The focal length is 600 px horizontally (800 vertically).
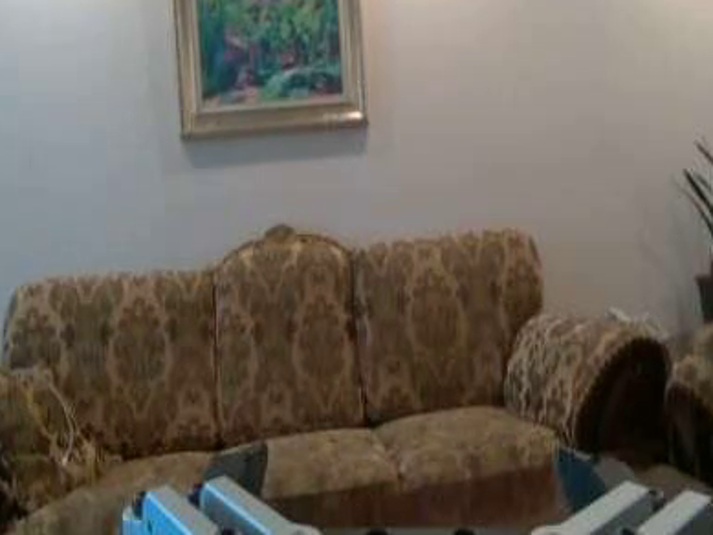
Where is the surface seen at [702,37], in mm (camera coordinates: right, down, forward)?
(1632, -813, 2732)

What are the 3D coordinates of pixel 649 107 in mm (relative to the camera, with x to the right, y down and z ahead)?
(1355, -556, 2693)

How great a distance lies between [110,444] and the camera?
2.040 metres

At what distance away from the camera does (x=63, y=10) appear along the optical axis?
7.958 ft

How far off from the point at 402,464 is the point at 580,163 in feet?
5.013

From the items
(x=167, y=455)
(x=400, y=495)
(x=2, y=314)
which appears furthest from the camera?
(x=2, y=314)

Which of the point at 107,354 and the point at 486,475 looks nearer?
the point at 486,475

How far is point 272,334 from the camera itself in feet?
7.178

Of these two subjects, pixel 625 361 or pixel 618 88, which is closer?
pixel 625 361

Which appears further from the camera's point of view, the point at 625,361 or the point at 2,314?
the point at 2,314

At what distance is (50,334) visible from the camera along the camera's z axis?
210.0 centimetres

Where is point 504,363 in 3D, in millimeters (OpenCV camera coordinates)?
(559, 270, 2221)

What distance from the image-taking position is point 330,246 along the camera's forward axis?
2.330 metres

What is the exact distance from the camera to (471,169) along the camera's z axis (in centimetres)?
259.8

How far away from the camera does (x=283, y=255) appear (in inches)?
89.53

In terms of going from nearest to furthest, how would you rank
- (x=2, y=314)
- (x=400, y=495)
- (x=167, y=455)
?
(x=400, y=495) → (x=167, y=455) → (x=2, y=314)

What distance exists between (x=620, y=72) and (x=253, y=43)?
1.650 m

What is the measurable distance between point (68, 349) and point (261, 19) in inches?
48.32

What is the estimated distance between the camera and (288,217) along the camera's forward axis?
2.512m

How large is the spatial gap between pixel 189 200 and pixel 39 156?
595 millimetres

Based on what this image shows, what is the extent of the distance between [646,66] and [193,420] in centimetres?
228.2

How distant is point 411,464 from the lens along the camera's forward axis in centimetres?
164.4

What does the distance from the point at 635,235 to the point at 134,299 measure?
7.025ft
